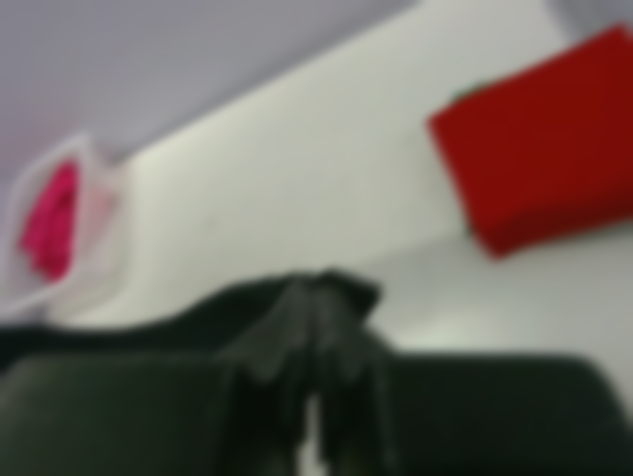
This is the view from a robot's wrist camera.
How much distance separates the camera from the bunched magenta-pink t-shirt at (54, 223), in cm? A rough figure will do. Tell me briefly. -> Close to 87 centimeters.
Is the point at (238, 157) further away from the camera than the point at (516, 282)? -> Yes.
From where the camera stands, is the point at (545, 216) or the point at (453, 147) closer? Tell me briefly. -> The point at (545, 216) is in front.
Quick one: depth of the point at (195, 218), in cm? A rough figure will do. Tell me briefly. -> About 74 centimeters from the camera.
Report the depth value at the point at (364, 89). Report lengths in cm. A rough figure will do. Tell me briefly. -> Close to 65 centimeters.
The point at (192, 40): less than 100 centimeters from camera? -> Yes.
